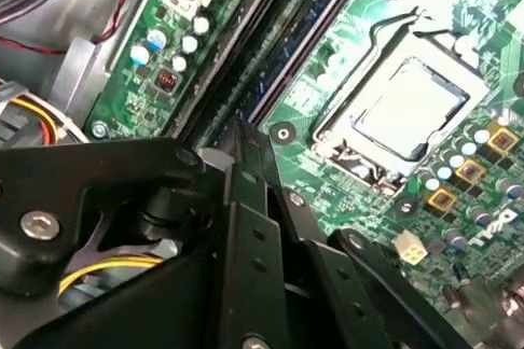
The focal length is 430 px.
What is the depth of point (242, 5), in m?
0.165
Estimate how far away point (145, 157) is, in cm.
10.9
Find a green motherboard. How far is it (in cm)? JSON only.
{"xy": [414, 126], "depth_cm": 18.7}
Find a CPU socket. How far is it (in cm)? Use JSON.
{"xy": [414, 86], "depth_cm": 17.9}
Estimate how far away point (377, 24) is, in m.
0.172
